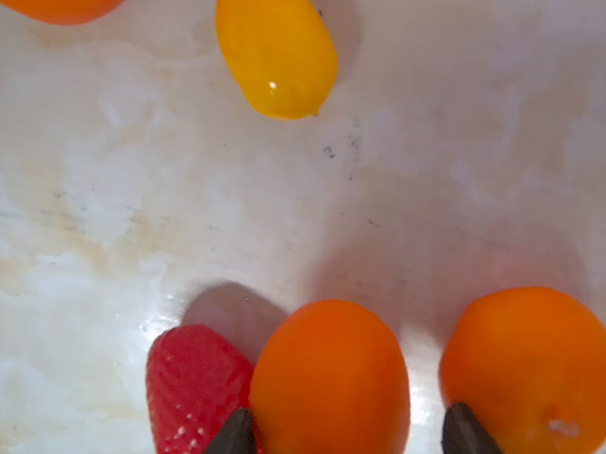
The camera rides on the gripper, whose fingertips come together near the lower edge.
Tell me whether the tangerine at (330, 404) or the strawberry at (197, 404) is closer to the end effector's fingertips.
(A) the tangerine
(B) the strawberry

A

